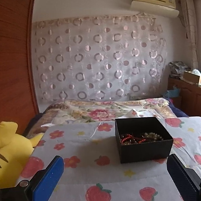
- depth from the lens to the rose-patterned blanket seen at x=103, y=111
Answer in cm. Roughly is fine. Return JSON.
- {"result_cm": 127}
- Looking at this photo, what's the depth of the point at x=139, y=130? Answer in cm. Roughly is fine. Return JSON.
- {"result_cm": 37}
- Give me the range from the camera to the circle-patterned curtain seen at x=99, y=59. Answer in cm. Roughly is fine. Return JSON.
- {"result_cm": 205}
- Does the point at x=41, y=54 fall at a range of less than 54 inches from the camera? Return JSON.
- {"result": false}
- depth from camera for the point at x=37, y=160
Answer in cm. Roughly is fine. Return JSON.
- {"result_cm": 29}
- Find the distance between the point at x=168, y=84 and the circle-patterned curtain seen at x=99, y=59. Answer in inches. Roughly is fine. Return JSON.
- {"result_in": 53}
